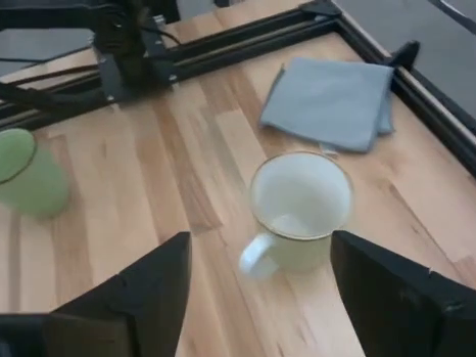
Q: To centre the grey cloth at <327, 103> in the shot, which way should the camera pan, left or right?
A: Right.
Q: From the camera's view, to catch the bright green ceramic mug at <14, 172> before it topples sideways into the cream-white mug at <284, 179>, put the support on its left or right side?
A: Right.
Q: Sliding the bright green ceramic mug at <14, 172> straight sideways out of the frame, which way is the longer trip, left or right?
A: Right.
